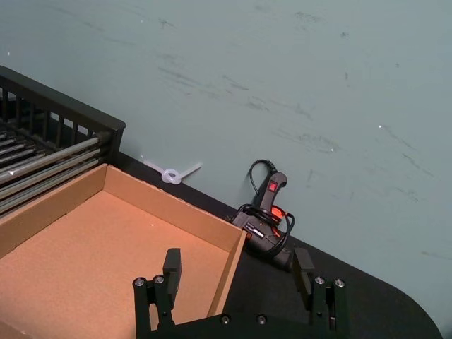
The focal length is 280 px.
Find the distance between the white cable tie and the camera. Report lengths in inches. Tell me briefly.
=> The depth is 17.6 inches.
